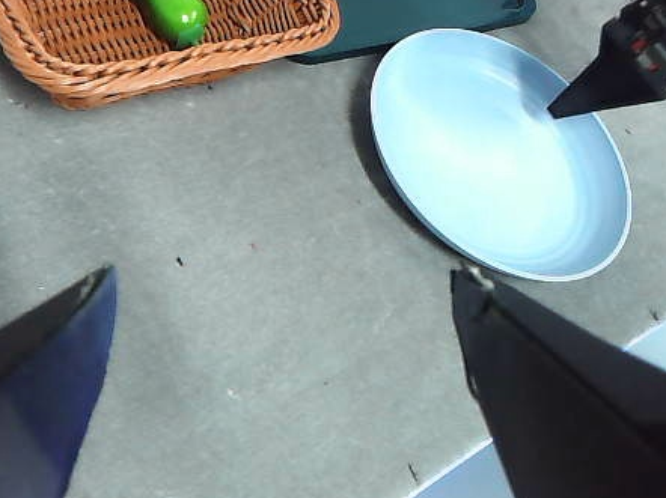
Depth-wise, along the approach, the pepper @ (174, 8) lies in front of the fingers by 284 millimeters.
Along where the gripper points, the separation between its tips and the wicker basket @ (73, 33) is 283 millimeters.
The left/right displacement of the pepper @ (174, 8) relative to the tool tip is 65 millimeters left.
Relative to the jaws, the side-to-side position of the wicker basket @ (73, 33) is 125 millimeters left.
